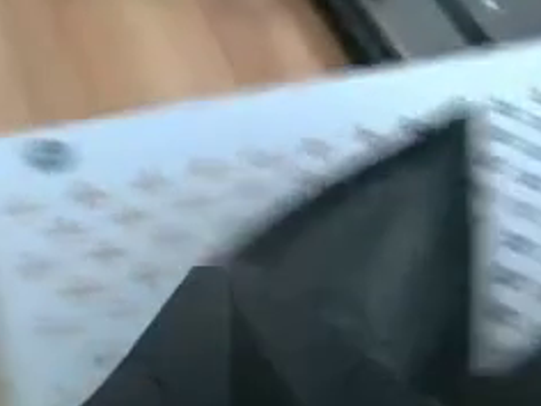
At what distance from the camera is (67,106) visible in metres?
0.348

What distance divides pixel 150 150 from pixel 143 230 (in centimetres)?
2.3

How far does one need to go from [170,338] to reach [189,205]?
96 millimetres

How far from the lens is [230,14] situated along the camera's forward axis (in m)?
0.413

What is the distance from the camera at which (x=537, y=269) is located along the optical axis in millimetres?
193

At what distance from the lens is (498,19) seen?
1.900m

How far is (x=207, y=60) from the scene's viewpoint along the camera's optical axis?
15.34 inches

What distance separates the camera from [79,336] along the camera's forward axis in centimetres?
14.9

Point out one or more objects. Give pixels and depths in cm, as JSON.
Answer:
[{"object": "white perforated shelf", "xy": [285, 134], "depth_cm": 19.4}]

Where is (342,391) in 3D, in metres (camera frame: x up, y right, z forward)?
(-0.017, 0.006, 0.070)

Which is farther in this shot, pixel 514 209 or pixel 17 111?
pixel 17 111

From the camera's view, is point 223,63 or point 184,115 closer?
point 184,115

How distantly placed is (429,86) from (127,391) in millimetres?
169

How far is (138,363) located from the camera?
7.3cm

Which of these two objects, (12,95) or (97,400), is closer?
(97,400)

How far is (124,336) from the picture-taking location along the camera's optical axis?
0.499 ft

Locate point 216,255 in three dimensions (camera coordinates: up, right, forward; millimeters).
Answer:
(-12, -13, 168)

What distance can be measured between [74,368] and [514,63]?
0.160 m
